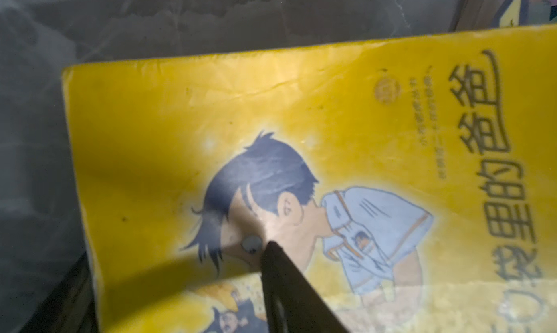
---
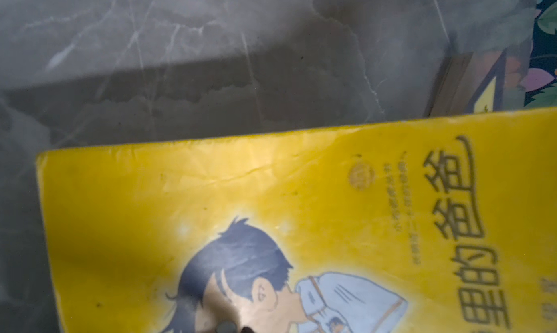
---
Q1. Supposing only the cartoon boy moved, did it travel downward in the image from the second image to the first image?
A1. no

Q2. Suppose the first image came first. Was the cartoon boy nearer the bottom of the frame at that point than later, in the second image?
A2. no

